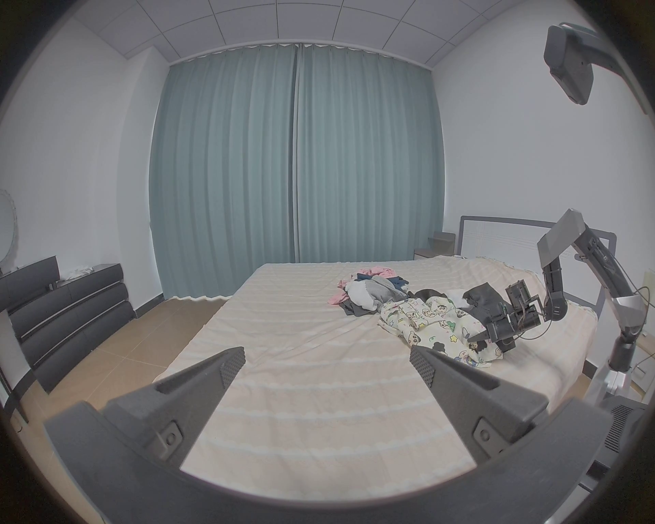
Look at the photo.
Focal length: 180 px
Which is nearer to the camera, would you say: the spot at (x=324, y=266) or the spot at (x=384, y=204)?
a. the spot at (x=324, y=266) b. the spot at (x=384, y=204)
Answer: a
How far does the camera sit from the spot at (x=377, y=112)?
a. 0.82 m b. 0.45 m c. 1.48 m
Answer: c
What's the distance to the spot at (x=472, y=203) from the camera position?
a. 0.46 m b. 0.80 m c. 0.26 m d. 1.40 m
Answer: d
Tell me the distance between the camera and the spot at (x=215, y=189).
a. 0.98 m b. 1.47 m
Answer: b
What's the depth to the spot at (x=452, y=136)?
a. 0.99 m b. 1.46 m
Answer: b
